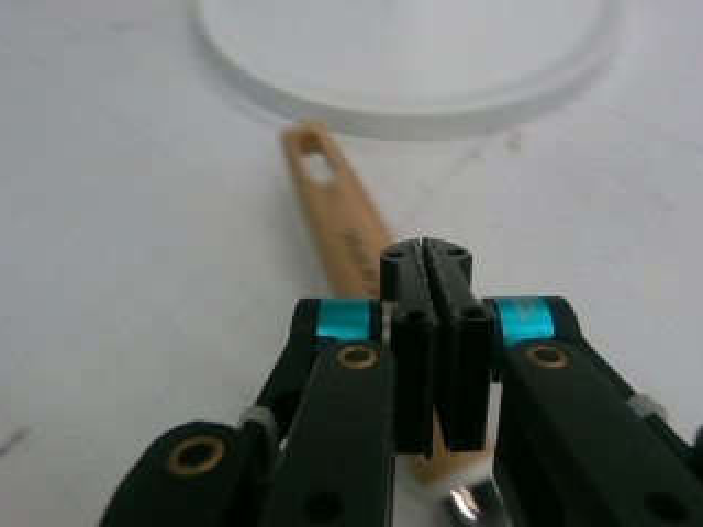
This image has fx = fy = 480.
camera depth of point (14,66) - 22.7 centimeters.
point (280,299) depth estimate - 15.4 centimeters.
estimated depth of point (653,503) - 4.6 centimeters.
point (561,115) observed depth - 19.0 centimeters.
